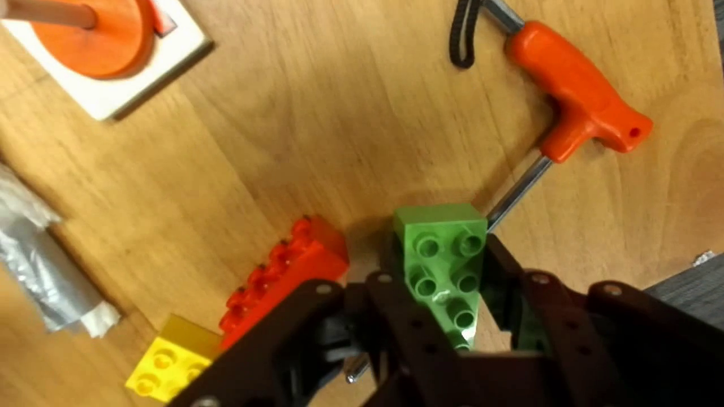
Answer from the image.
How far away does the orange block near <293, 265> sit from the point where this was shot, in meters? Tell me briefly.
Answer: Around 0.160 m.
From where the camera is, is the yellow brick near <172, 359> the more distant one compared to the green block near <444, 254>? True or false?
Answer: True
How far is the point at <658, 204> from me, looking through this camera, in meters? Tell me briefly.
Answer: Around 0.210 m.
